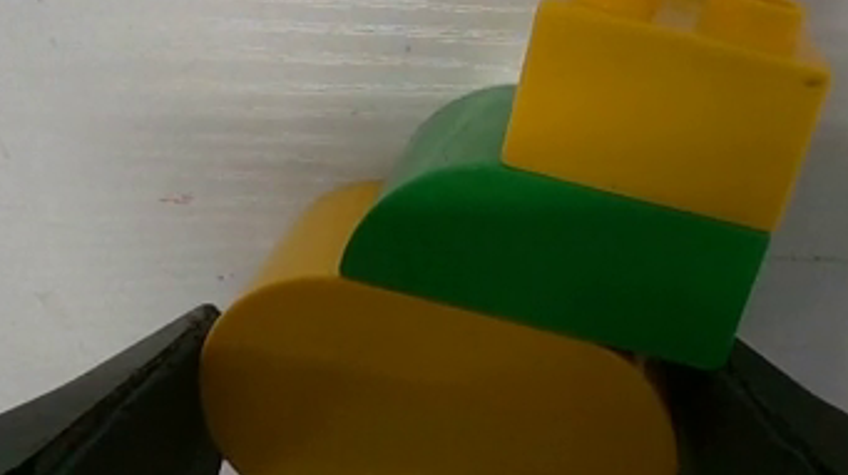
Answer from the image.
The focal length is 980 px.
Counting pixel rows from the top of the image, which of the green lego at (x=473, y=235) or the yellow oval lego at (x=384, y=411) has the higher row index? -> the yellow oval lego
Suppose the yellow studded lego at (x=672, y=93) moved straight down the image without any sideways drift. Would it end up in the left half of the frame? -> no
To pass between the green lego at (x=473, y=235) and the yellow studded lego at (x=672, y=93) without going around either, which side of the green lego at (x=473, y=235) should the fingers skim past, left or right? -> right
